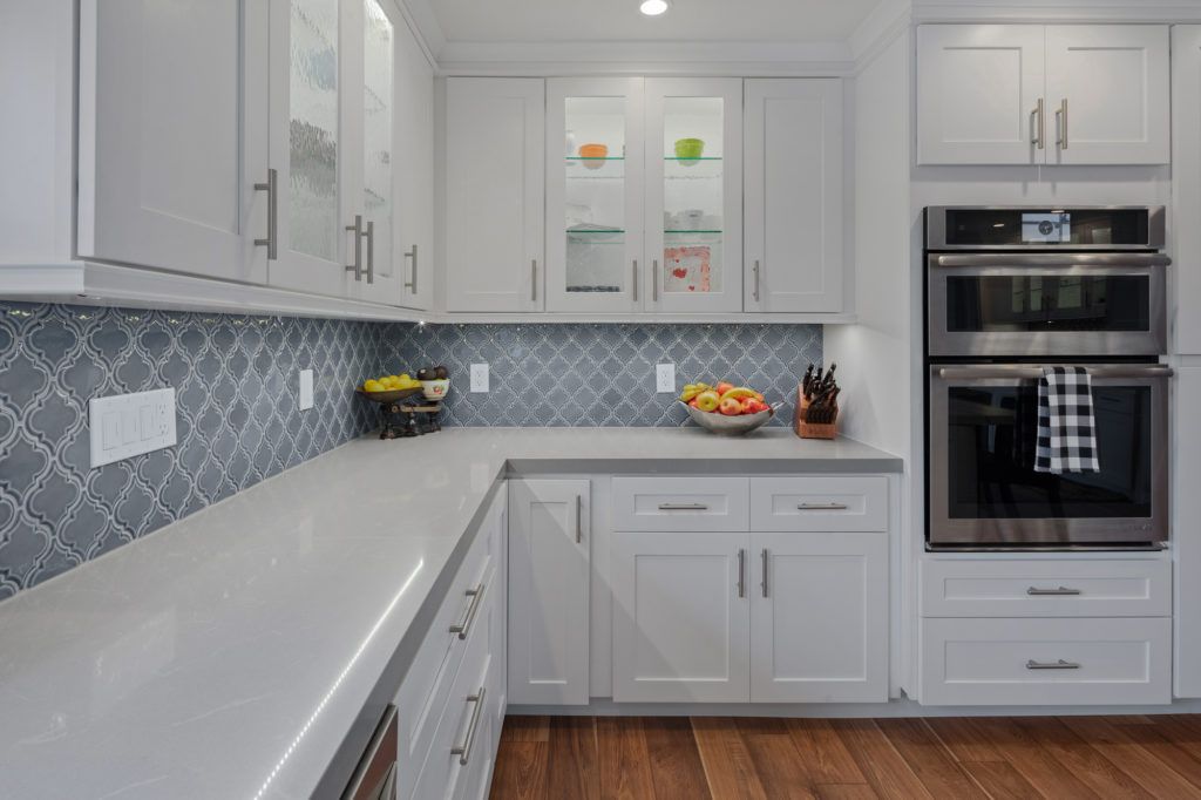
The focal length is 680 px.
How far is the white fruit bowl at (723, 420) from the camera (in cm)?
248.8
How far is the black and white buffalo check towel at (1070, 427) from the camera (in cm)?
201.6
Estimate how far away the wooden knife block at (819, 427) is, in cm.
252.0
